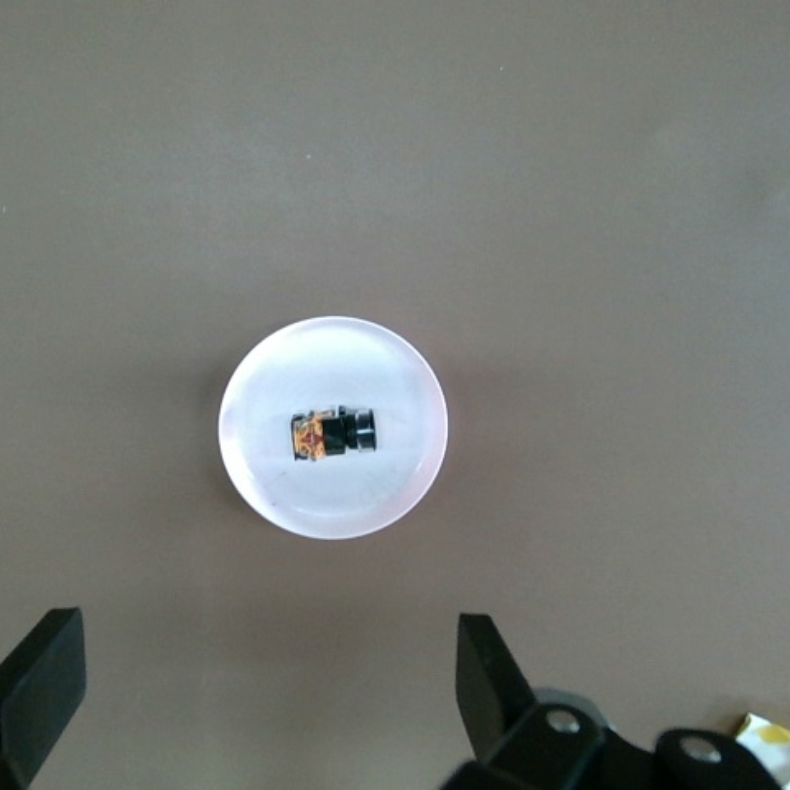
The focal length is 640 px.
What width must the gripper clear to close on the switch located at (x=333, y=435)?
3.5 cm.
